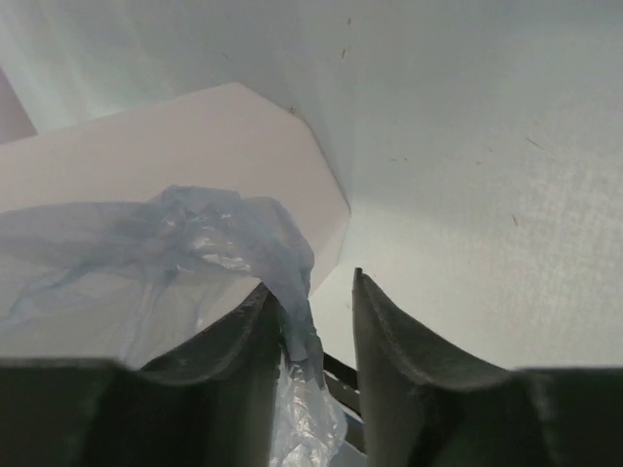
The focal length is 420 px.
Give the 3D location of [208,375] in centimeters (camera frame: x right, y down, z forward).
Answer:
(-1.5, 2.1, 6.4)

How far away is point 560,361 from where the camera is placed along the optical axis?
22.8cm

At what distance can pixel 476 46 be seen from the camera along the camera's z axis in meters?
0.171

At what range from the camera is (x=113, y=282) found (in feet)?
0.504

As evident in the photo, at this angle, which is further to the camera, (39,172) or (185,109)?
(185,109)

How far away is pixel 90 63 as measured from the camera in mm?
411

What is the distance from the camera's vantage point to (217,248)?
0.159 metres

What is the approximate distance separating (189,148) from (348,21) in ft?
0.325

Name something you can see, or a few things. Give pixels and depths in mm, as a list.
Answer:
- bin wall [149, 146]: 195 mm

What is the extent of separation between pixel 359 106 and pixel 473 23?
7.3 cm

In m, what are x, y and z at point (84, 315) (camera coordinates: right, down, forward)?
(-0.078, 0.028, 0.146)

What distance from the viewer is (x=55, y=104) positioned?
0.535 m

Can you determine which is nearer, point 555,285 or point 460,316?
point 555,285

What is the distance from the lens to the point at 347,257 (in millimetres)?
306

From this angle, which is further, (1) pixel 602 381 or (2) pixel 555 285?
(2) pixel 555 285

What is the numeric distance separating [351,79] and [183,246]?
12.6 centimetres

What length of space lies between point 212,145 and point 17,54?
1.597ft

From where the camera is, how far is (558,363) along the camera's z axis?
23.0 centimetres
